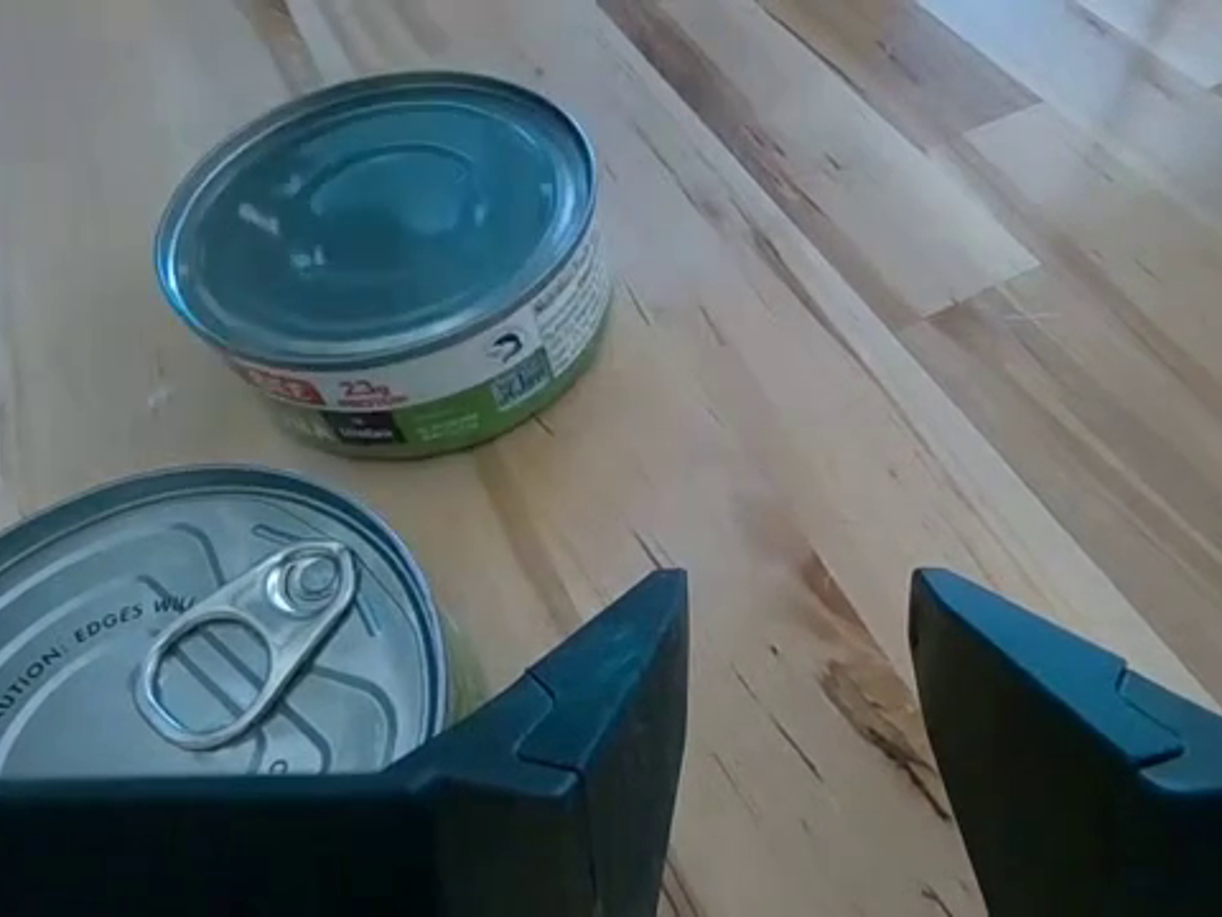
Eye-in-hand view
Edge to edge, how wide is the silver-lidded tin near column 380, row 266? About 7.8 centimetres across.
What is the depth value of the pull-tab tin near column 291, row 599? It's 12.0 centimetres away.
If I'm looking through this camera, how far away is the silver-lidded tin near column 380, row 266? Depth: 15.6 centimetres.
